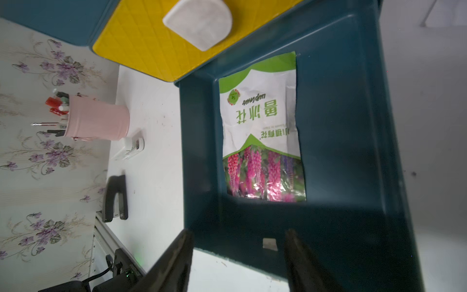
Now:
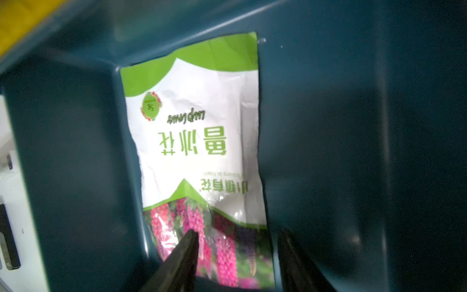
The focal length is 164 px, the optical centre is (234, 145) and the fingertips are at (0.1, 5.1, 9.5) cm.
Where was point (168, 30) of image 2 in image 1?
[247, 56]
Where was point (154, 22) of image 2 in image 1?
[242, 52]
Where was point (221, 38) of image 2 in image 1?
[276, 56]
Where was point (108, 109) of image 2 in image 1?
[208, 102]
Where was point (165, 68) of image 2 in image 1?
[243, 75]
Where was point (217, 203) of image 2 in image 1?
[270, 144]
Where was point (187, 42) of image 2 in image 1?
[257, 60]
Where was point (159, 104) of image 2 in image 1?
[238, 95]
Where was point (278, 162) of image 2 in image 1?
[307, 120]
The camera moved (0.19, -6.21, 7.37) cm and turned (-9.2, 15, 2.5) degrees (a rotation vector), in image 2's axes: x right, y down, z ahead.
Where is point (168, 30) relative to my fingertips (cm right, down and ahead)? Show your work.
Match in image 1: (247, 56)
Lens distortion: small
Without the rotation = (247, 56) rotated by (9.2, -15, -2.5) degrees = (198, 17)
Shift in x = 198 - 168 = 30 px
Pixels from centre = 198 - 234 = -36 px
Depth = (focal length * move right - pixels from centre * move ahead) / shift = (164 * 0.19 - (-36) * 7.37) / 30 = (31.16 - (-265.32)) / 30 = 296.48 / 30 = 9.9 cm
Right of the camera: about -4.0 cm
Down from the camera: about -6.5 cm
From the fingertips = (right, down, depth) - fingertips = (-4.0, -6.5, 9.9) - (0.1, 5.1, 9.5) = (-4.1, -11.6, 0.4) cm
Would closing now pinch that exact spot? no
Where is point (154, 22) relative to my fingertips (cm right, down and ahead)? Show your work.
Match in image 1: (242, 52)
Lens distortion: small
Without the rotation = (242, 52) rotated by (9.2, -15, -2.5) degrees = (191, 11)
Shift in x = 191 - 154 = 37 px
Pixels from centre = 191 - 234 = -43 px
Depth = (focal length * move right - pixels from centre * move ahead) / shift = (164 * 0.19 - (-43) * 7.37) / 37 = (31.16 - (-316.91)) / 37 = 348.07 / 37 = 9.4 cm
Right of the camera: about -4.6 cm
Down from the camera: about -6.6 cm
From the fingertips = (right, down, depth) - fingertips = (-4.6, -6.6, 9.4) - (0.1, 5.1, 9.5) = (-4.7, -11.7, -0.1) cm
Would closing now pinch that exact spot? no
